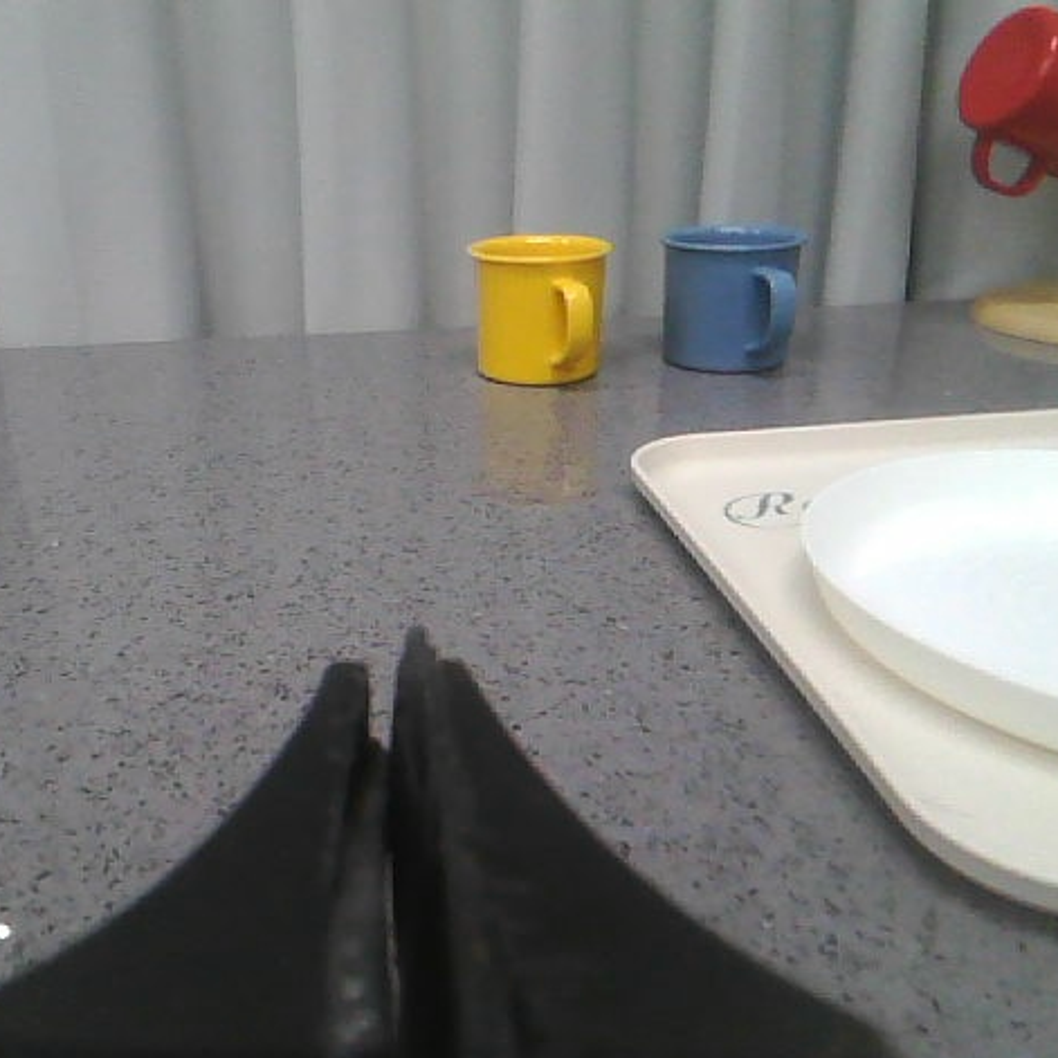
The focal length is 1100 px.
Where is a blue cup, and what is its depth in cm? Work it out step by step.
Location: (731, 299)
Opposite edges: (663, 299), (796, 299)
Size in the image = 796 - 663 = 133 px
True size ≈ 7.5 cm
Distance = focal length · true size / size in the image = 1100 · 7.5 / 133 = 62.0 cm
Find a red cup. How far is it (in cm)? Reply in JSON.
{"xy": [1034, 93], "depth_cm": 58.4}
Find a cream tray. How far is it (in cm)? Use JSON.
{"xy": [704, 481], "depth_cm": 44.2}
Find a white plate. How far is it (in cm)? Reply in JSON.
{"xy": [996, 573], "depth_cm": 35.6}
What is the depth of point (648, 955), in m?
0.07
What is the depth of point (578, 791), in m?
0.26
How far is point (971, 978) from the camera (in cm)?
20.5
